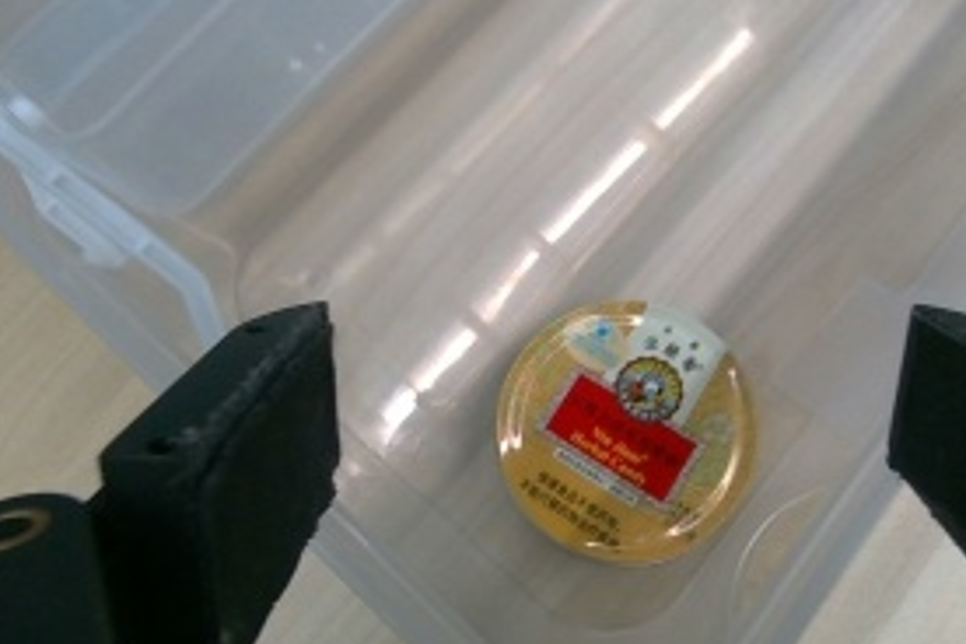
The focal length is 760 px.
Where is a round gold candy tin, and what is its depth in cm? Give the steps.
Pixel: (624, 400)
Opposite edges: (626, 302), (626, 561)
Size in the image = 561 - 302 = 259 px
Actual size ~ 6.9 cm
Distance = focal length * actual size / size in the image = 760 * 6.9 / 259 = 20.2 cm
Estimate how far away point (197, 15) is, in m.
0.286
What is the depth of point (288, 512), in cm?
8.0
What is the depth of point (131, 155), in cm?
27.0
